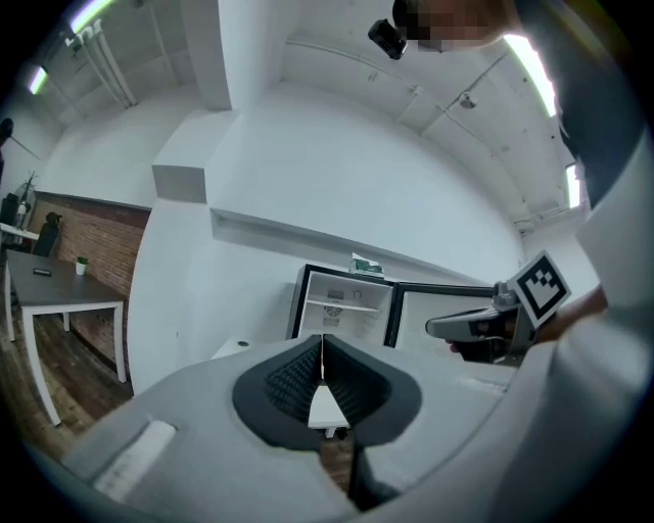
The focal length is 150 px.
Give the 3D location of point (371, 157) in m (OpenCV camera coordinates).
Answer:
(0.367, -0.839, 1.101)

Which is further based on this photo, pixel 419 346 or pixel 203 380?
pixel 419 346

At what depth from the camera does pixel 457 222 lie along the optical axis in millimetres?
1272

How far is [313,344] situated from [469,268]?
184.8cm

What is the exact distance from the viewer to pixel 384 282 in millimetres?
660

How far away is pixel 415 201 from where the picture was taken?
3.739 ft

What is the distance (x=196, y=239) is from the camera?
0.716 m

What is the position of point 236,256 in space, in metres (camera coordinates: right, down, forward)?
(-0.574, -0.020, 0.902)

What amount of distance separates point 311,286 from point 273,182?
674 millimetres

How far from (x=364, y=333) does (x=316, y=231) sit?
639mm

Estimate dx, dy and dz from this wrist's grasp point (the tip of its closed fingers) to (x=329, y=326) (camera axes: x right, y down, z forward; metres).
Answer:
(0.008, 0.302, 0.676)

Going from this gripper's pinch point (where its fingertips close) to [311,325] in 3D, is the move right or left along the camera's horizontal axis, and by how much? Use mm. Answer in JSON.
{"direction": "left", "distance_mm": 88}

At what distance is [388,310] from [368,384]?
0.657 meters

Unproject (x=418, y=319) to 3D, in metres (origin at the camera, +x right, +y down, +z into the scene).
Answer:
(0.359, 0.232, 0.529)

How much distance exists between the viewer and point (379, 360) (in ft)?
0.228

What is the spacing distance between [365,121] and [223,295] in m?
1.930

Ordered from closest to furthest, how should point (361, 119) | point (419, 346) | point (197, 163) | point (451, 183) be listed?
point (419, 346) < point (197, 163) < point (361, 119) < point (451, 183)

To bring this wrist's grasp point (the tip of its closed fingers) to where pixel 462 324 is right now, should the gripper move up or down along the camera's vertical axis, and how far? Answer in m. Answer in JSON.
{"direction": "down", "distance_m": 0.028}

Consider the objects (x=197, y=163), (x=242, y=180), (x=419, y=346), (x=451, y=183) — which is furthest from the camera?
(x=451, y=183)

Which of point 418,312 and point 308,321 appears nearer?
point 418,312

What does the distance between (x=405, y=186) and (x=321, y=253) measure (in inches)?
35.74

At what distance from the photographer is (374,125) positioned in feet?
3.979

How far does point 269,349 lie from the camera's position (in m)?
0.081

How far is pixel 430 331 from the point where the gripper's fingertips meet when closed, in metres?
0.170

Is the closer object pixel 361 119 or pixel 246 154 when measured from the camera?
pixel 246 154

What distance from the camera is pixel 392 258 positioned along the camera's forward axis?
44.45 inches

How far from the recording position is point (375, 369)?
0.061 metres
